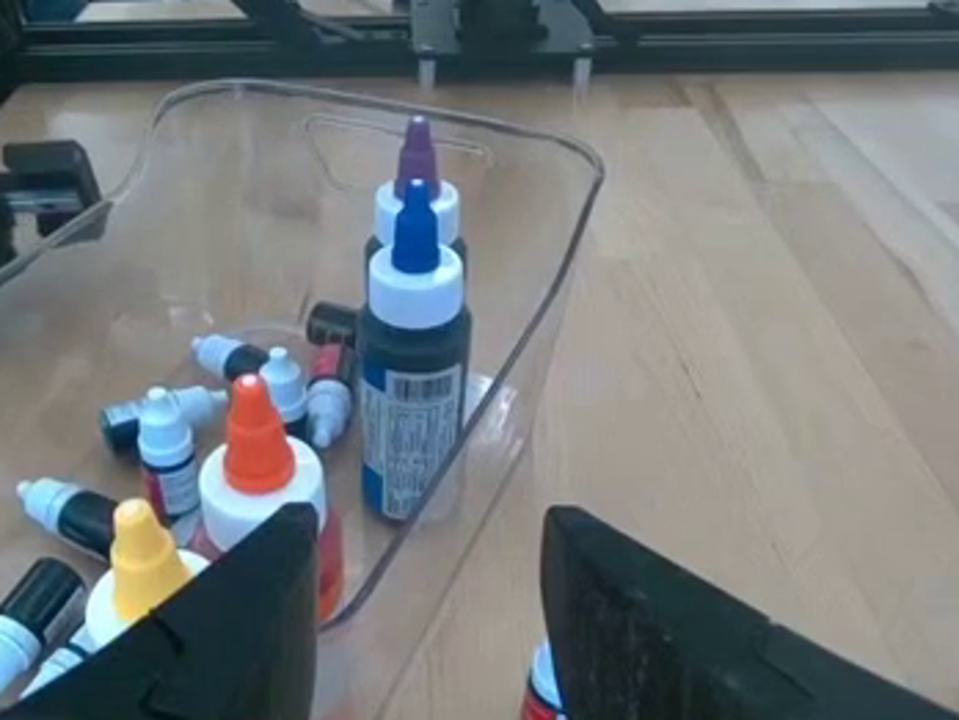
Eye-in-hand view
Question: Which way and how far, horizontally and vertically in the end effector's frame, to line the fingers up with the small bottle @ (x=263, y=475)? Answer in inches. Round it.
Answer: 1 to the left, 1 down

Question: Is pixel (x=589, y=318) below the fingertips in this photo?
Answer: no

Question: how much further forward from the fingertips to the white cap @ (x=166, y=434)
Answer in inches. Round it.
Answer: 7

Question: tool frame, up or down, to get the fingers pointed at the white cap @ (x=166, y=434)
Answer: down

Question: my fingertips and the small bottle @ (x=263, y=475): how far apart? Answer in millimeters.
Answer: 84

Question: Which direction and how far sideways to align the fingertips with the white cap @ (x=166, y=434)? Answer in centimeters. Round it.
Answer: 7 to the left

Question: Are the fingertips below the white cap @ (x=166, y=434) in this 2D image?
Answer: yes

